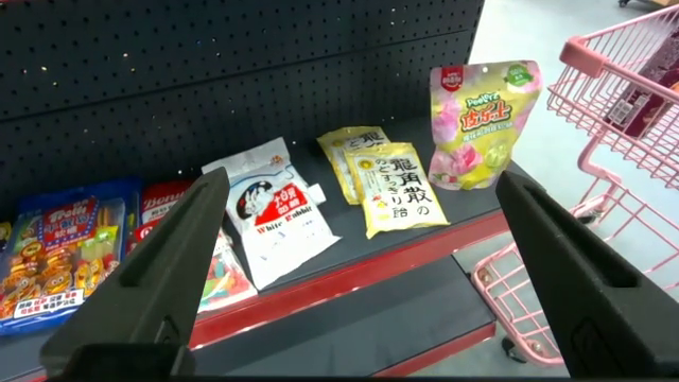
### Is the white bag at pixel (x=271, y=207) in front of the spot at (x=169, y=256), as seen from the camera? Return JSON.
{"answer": false}

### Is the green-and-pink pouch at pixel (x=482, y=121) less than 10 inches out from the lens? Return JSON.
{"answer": false}

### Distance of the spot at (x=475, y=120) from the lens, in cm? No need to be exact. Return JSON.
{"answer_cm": 53}

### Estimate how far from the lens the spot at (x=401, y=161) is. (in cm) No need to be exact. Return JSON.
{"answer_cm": 61}

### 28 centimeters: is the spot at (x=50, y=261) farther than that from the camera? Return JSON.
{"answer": true}

